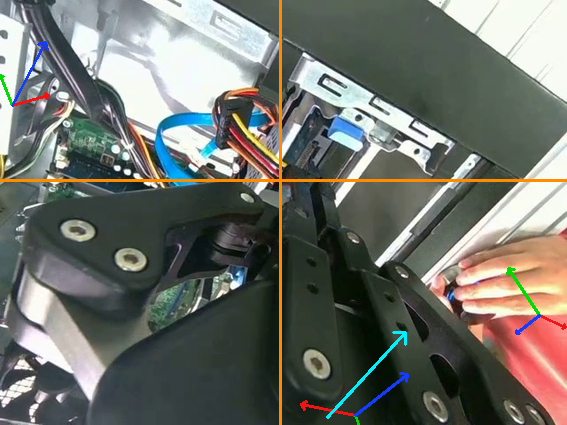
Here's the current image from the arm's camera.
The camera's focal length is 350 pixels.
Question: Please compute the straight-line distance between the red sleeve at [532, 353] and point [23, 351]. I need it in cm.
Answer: 70.3 centimetres.

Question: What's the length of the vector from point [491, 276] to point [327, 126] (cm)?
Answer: 33.9 centimetres.

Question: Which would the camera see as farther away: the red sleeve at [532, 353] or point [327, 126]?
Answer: The red sleeve at [532, 353].

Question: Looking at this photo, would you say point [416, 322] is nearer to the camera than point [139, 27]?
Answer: Yes.

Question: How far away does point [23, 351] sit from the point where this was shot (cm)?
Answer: 35.2 centimetres.

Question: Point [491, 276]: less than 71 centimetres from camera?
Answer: Yes.

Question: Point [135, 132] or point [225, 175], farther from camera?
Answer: Point [225, 175].

